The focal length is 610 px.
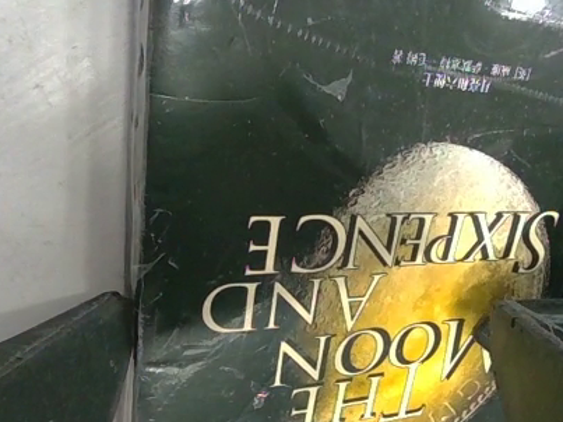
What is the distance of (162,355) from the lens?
0.486 feet

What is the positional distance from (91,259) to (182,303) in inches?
0.95

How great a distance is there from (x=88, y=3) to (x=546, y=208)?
136mm

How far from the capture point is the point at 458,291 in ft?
0.581

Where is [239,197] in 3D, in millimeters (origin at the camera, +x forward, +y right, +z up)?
(141, -9, 3)

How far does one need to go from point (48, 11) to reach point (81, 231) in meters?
0.048

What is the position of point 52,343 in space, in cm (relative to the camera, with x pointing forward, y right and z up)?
(11.0, -4.1, -2.4)

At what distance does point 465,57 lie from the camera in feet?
0.489

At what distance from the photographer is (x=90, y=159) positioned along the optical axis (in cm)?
13.9

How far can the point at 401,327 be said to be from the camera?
174 millimetres

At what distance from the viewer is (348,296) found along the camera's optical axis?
0.534 ft

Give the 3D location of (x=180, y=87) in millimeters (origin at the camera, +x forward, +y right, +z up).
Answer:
(127, -20, 25)

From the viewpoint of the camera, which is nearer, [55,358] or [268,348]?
[55,358]

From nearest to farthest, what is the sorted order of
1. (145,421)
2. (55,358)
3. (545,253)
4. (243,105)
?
(55,358), (243,105), (145,421), (545,253)

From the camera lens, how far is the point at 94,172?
0.140 meters

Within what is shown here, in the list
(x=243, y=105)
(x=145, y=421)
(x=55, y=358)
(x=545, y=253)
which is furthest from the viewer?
(x=545, y=253)

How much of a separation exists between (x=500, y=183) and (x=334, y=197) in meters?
0.052

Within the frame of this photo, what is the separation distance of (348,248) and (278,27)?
5.8 centimetres

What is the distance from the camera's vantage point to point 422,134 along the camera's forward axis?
0.152m

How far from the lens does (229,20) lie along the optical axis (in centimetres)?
12.6

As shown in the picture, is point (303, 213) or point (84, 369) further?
point (303, 213)

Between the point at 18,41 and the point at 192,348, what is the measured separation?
78 millimetres

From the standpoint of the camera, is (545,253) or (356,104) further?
(545,253)
